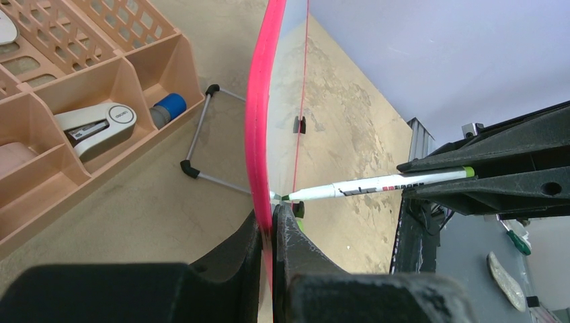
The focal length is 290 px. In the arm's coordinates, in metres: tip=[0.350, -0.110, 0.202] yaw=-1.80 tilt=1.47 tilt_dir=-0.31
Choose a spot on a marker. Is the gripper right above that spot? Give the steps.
Marker: at (400, 181)
Where the gripper would land: (167, 284)
Gap right in the picture ≈ 0.081 m
Gap up in the picture ≈ 0.035 m
Picture right, in the arm's axes = (cos(yaw), sin(yaw)) = (cos(-1.80), sin(-1.80)) = (-0.227, -0.974)
Picture up, in the arm's axes = (-sin(yaw), cos(yaw)) = (0.974, -0.227)
Move = gap right × picture right + gap up × picture up = 0.081 × (-0.227, -0.974) + 0.035 × (0.974, -0.227) = (0.016, -0.087) m
Goal = tip + move = (0.350, -0.110) + (0.016, -0.087) = (0.366, -0.197) m
Length of the move = √(0.016² + (-0.087)²) = 0.088 m
Lined up (within 0.02 m)? 0.088 ≥ 0.02, so no
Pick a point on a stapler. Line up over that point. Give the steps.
Stapler: at (97, 126)
Where the gripper would land: (167, 284)
Gap right in the picture ≈ -0.103 m
Gap up in the picture ≈ 0.110 m
Picture right, in the arm's axes = (cos(yaw), sin(yaw)) = (cos(-1.80), sin(-1.80)) = (-0.227, -0.974)
Picture up, in the arm's axes = (-sin(yaw), cos(yaw)) = (0.974, -0.227)
Move = gap right × picture right + gap up × picture up = -0.103 × (-0.227, -0.974) + 0.110 × (0.974, -0.227) = (0.131, 0.075) m
Goal = tip + move = (0.350, -0.110) + (0.131, 0.075) = (0.481, -0.035) m
Length of the move = √(0.131² + 0.075²) = 0.151 m
Lined up before the move (within 0.02 m)? 0.151 ≥ 0.02, so no
